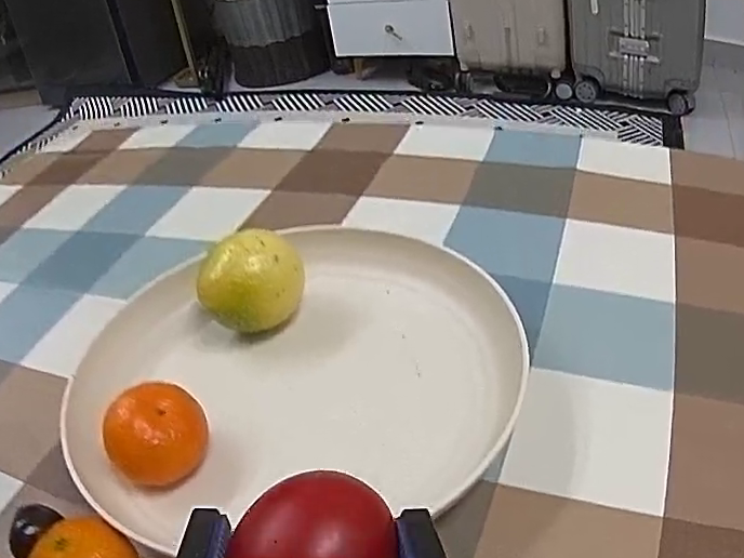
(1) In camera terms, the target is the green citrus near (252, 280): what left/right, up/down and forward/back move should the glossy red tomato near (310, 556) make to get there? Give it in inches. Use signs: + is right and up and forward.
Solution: (-1.0, 2.8, 7.2)
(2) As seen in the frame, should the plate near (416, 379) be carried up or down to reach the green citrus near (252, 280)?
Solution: up
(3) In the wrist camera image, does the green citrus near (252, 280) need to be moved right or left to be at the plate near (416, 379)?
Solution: right
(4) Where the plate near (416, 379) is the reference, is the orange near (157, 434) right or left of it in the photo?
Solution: left
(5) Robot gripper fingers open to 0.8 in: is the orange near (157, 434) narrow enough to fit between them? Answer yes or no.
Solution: no
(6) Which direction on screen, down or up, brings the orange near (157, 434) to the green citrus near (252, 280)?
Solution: up
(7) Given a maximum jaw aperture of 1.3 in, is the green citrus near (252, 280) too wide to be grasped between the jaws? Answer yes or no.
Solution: yes
